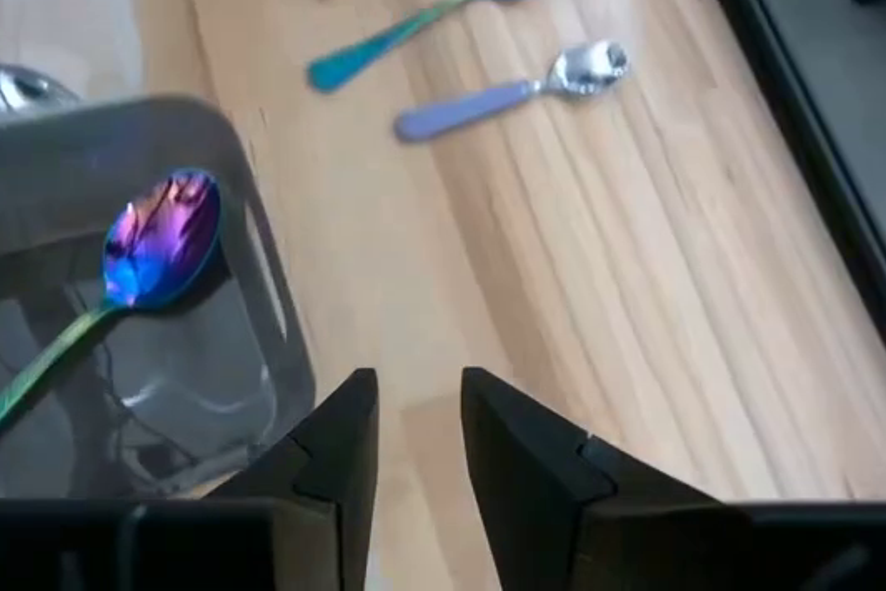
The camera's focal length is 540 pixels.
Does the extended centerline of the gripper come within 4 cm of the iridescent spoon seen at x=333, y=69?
No
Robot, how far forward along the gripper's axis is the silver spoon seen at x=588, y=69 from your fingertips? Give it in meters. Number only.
0.27
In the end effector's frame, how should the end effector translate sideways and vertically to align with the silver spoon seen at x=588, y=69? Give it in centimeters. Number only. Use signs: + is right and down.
[12, -7]
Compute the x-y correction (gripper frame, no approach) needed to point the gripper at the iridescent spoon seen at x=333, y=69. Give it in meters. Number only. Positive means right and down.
[-0.04, -0.07]
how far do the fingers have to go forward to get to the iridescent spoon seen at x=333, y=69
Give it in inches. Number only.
10
